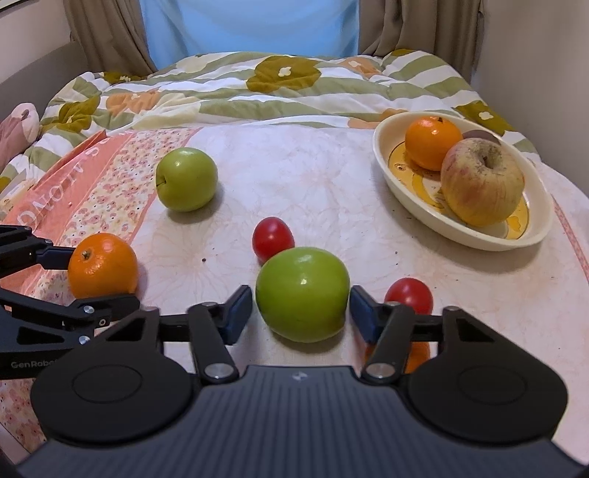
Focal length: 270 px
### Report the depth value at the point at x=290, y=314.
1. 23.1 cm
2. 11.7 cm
2

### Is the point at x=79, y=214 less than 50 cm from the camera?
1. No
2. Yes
2

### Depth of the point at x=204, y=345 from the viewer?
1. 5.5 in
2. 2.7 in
2

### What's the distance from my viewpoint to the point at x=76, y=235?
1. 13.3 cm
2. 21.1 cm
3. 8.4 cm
2

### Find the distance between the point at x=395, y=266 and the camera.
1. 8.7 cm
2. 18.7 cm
2

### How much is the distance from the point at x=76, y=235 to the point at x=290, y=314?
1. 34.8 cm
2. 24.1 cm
2

